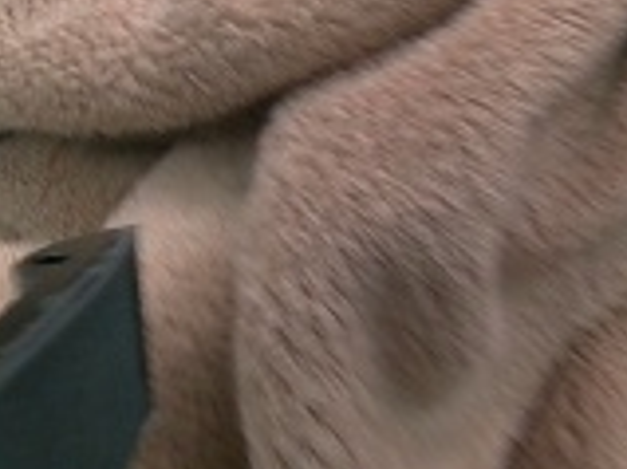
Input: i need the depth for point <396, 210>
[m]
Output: The camera is 0.115 metres from point <396, 210>.
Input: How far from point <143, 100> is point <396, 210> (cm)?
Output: 5.2 centimetres or so.
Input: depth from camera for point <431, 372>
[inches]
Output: I'd say 4.9 inches.
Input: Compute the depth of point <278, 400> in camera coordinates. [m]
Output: 0.114 metres or so.
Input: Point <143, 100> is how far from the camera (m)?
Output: Roughly 0.144 metres from the viewpoint.
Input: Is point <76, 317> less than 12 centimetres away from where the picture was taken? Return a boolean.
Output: True
